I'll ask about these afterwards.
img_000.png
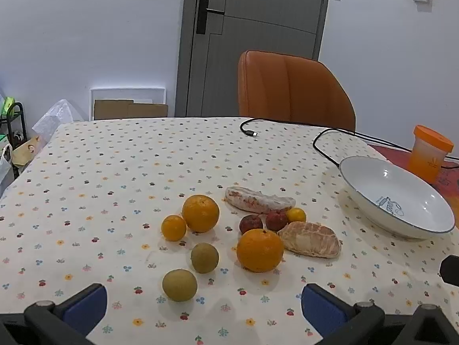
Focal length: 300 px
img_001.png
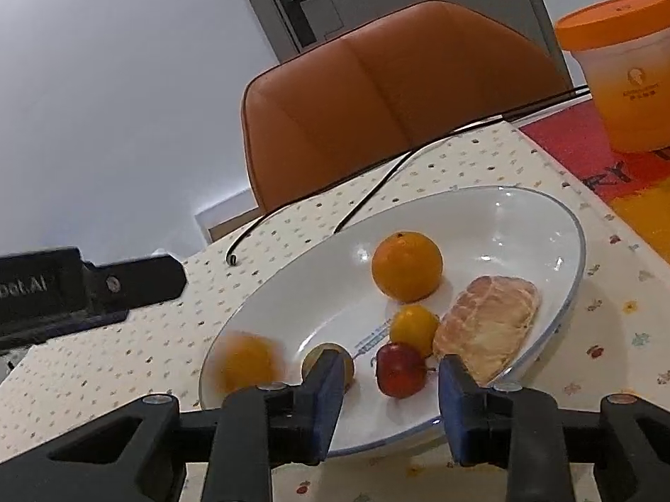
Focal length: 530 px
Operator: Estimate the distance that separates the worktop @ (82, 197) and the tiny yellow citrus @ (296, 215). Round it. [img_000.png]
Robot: Estimated: 26 centimetres.
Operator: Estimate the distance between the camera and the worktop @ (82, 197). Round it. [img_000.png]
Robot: Around 35 centimetres.
